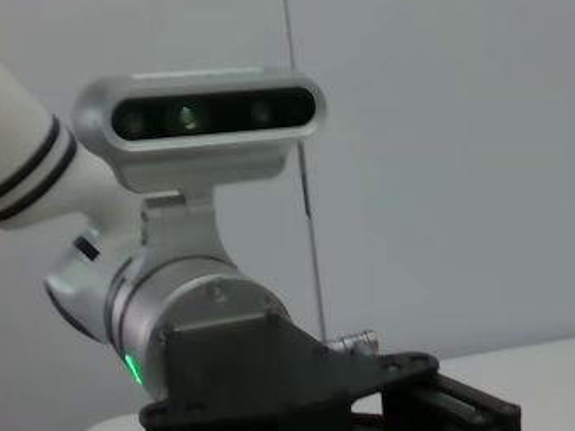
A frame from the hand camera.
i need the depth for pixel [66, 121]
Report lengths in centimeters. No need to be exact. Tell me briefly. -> It's roughly 83 centimetres from the lens.
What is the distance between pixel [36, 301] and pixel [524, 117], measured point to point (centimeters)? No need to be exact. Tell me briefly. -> Around 43 centimetres, point to point.
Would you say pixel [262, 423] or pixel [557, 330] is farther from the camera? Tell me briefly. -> pixel [557, 330]
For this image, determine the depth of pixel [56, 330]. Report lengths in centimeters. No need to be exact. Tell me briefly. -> 85 centimetres from the camera.
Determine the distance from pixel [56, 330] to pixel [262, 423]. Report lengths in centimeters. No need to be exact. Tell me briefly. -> It's about 58 centimetres.
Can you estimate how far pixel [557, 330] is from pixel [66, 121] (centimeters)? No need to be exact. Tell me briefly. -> roughly 45 centimetres
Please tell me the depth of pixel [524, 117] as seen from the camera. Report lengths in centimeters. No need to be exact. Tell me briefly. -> It's 86 centimetres away.
